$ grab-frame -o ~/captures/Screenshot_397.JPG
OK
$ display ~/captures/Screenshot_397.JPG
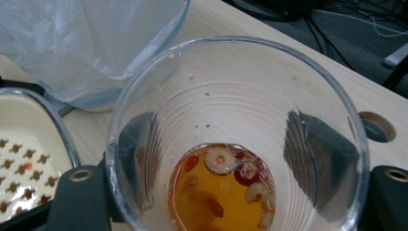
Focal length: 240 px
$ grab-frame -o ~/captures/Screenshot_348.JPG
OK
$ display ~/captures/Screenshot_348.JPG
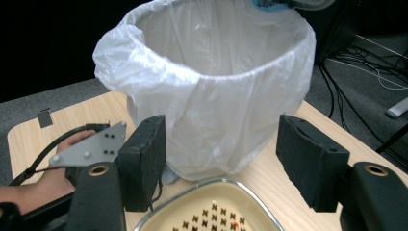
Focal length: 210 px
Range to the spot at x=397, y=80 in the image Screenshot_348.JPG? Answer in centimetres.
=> 163.8 centimetres
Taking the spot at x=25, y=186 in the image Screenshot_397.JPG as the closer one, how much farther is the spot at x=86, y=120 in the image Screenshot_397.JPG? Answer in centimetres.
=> 15.9 centimetres
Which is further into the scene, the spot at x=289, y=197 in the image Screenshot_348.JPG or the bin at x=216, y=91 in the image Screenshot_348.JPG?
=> the spot at x=289, y=197 in the image Screenshot_348.JPG
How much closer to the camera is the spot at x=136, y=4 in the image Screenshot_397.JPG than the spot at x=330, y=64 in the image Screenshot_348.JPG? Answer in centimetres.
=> 151.6 centimetres
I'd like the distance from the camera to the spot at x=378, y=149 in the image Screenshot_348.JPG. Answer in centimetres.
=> 99.0 centimetres
